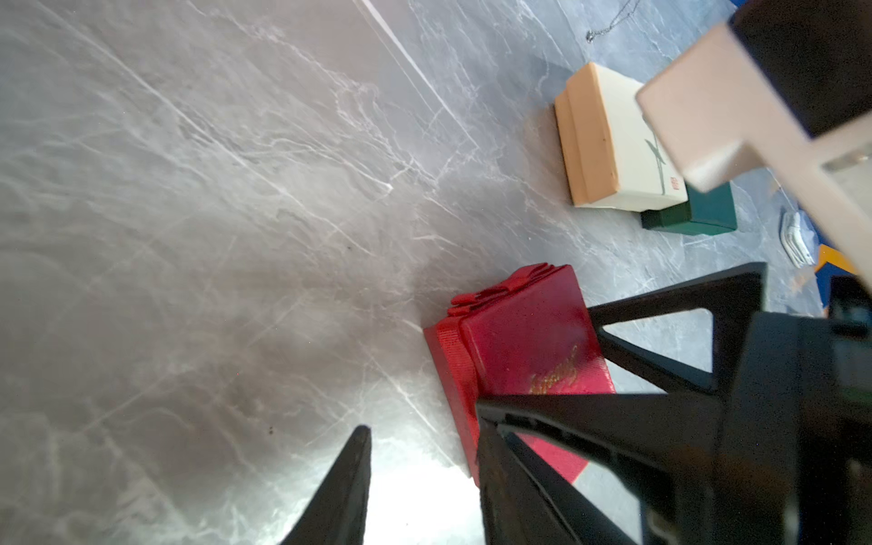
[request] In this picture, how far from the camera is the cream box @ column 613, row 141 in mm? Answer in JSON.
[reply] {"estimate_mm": 199}
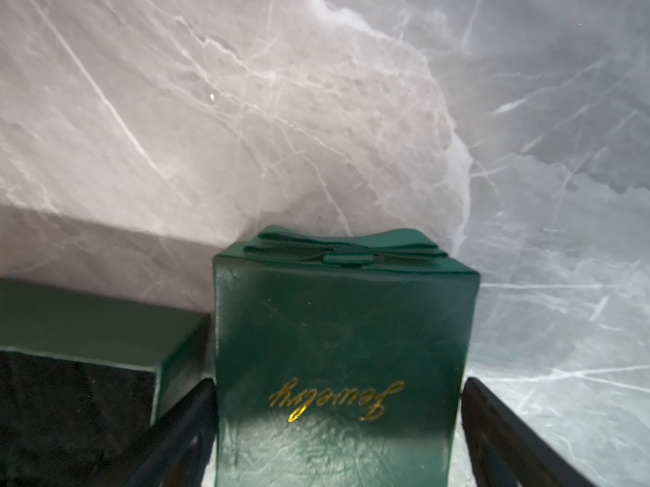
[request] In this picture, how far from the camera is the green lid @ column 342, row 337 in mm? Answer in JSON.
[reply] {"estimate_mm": 88}
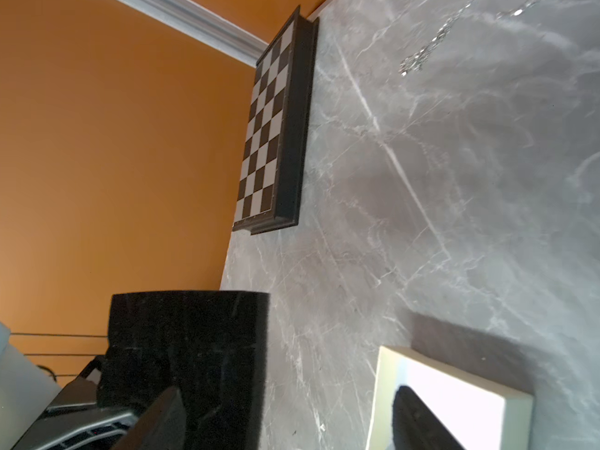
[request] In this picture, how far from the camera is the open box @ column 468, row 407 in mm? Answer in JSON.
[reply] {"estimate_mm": 200}
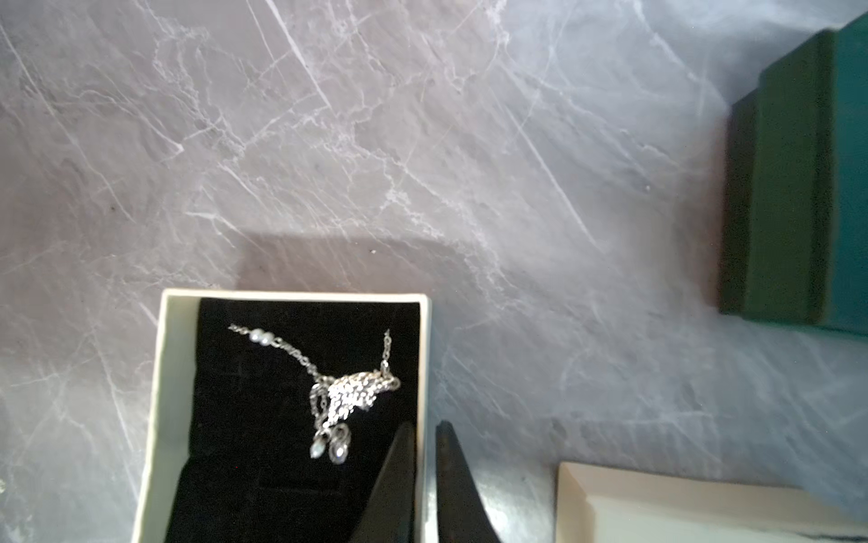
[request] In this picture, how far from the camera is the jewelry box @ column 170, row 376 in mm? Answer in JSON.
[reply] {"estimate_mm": 103}
